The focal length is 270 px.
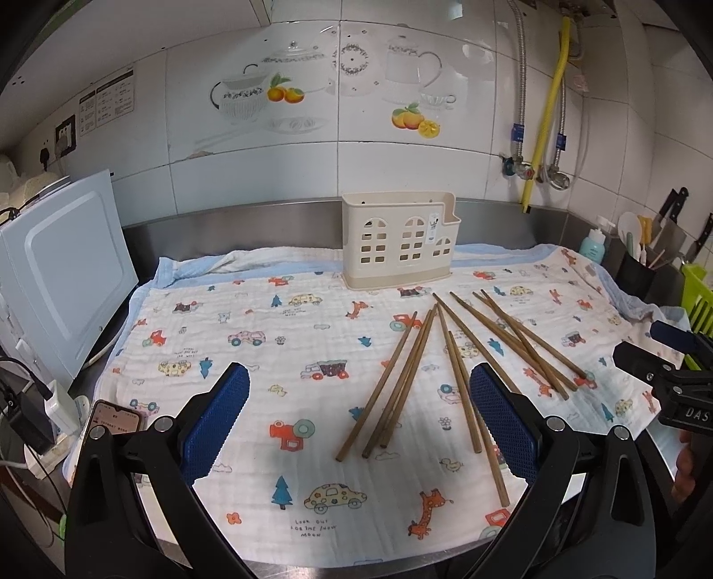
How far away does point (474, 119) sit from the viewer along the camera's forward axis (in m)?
0.455

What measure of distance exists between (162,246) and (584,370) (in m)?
0.770

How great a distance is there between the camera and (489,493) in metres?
0.173

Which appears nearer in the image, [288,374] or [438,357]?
[288,374]

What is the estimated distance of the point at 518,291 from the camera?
1.462 feet

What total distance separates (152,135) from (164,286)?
30.1 centimetres

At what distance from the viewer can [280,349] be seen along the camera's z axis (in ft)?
1.072

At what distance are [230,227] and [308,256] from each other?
0.531ft

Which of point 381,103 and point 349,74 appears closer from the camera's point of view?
point 349,74

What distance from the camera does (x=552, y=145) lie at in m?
0.473

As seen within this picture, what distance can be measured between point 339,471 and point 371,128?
516mm

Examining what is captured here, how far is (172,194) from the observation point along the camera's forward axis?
1.402 ft

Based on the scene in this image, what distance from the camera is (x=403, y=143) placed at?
47.1 centimetres

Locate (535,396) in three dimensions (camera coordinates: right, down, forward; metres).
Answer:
(0.210, 0.129, 0.260)

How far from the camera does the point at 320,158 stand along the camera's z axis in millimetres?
459

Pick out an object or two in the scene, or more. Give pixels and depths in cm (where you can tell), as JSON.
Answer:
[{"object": "cream plastic utensil holder", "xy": [398, 240], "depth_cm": 40.6}, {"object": "phone", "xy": [113, 421]}, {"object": "white microwave", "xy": [62, 276]}]

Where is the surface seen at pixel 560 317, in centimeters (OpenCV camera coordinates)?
(34.8, 5.1, 38.2)
